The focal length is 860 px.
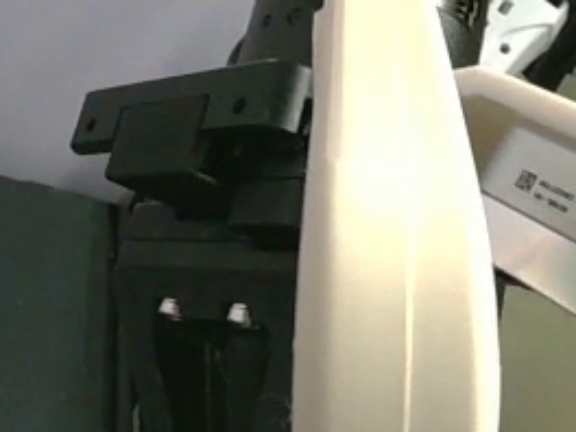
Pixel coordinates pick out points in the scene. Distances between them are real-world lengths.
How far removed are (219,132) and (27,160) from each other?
23.68 inches

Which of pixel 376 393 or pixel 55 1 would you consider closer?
pixel 376 393

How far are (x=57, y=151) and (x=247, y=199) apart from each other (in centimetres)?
59.2

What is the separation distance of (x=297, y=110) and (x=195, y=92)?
24 millimetres

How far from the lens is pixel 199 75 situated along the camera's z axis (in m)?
0.164

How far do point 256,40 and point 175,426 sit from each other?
86 mm

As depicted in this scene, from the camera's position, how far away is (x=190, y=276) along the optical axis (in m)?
0.173

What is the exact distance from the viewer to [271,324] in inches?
6.57

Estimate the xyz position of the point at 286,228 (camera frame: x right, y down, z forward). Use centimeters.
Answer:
(0.0, 0.2, 15.4)

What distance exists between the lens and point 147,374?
18.3cm

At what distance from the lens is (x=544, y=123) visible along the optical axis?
0.130m

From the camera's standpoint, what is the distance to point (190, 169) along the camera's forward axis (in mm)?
156

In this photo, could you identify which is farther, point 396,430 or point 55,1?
point 55,1

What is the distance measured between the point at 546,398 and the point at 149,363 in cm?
63.2

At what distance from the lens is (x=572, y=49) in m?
0.731

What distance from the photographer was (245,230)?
0.161 m

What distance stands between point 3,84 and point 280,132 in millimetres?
583

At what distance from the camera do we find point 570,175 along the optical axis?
12.6 centimetres

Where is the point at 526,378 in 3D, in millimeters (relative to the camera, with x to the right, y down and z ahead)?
(214, 145, 759)

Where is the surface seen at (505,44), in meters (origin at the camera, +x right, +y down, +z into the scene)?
(0.119, -0.094, 0.456)
